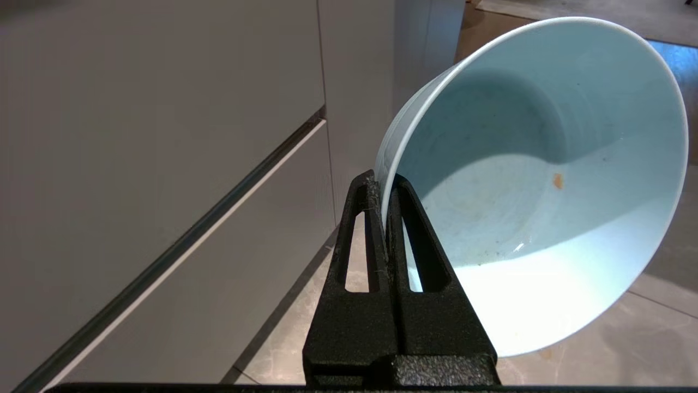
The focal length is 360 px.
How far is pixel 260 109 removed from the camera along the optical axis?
0.47 metres

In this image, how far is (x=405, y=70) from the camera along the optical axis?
2.906ft

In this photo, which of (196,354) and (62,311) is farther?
(196,354)

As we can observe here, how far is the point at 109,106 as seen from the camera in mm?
301

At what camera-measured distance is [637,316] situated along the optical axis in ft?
2.65

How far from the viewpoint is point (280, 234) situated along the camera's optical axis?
2.077 feet

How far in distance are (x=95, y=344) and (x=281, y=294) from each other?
37.9 centimetres

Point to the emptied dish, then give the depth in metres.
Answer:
(537,179), 0.207 metres

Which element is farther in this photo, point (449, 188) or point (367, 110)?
point (367, 110)

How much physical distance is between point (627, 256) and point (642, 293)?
0.89 metres

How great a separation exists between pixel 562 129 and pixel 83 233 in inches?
15.08

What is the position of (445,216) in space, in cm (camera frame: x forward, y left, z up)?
(21.3, -5.8, -0.8)

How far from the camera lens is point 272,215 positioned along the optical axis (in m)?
0.59

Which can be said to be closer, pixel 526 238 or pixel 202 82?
pixel 526 238

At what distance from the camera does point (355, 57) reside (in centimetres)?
64.1

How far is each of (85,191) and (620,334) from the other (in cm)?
100.3

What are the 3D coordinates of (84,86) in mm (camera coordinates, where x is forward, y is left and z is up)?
(280, 208, 93)

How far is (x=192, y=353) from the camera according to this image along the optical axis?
52.3 cm
